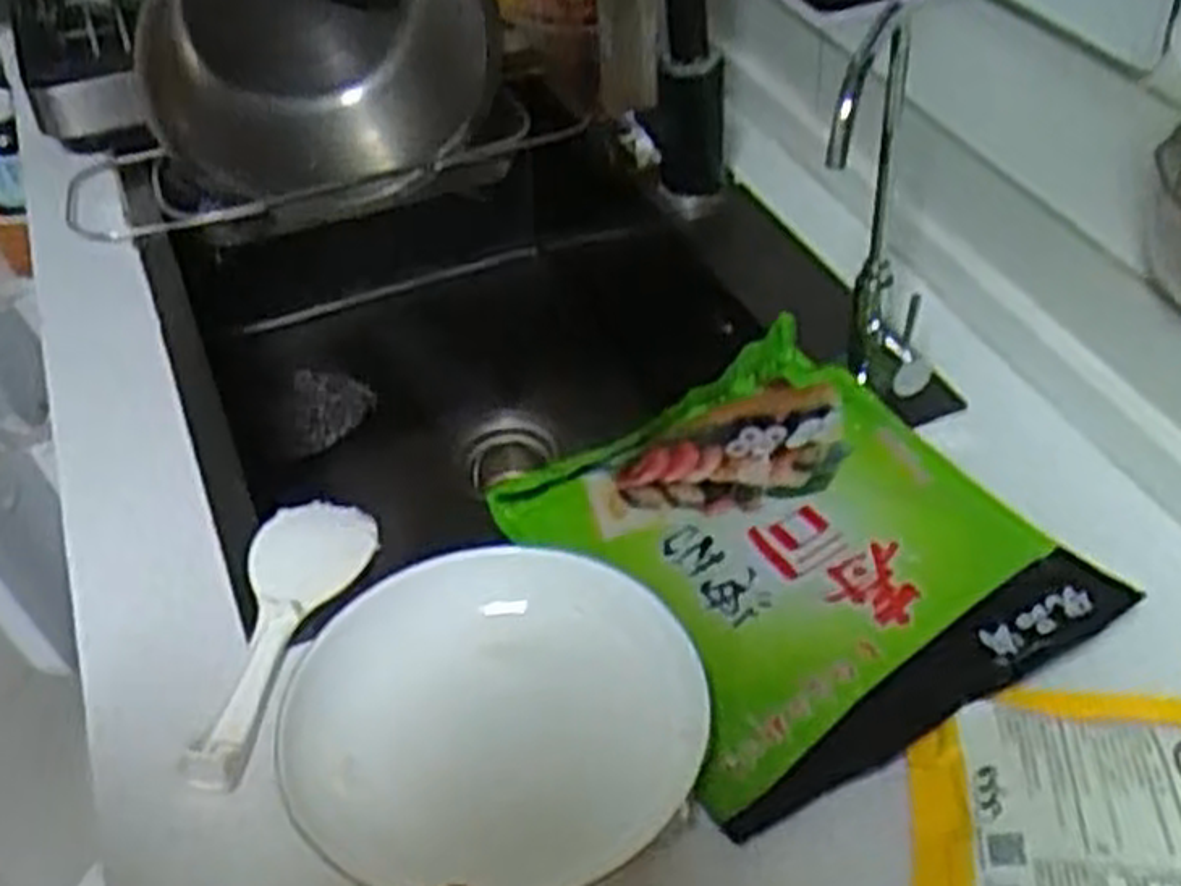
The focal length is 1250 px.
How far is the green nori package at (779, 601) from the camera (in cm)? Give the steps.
Edge pixels: (724, 831), (1129, 583)
Actual span: about 26.0 cm
Span in the image = sqrt((1129 - 724)^2 + (831 - 583)^2) = 475 px
Distance = focal length * actual span / span in the image = 1250 * 26.0 / 475 = 68.4 cm
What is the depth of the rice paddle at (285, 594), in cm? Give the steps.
Edge pixels: (357, 507), (190, 785)
Actual span: about 17.2 cm
Span in the image = sqrt((357 - 190)^2 + (785 - 507)^2) = 324 px
Distance = focal length * actual span / span in the image = 1250 * 17.2 / 324 = 66.4 cm
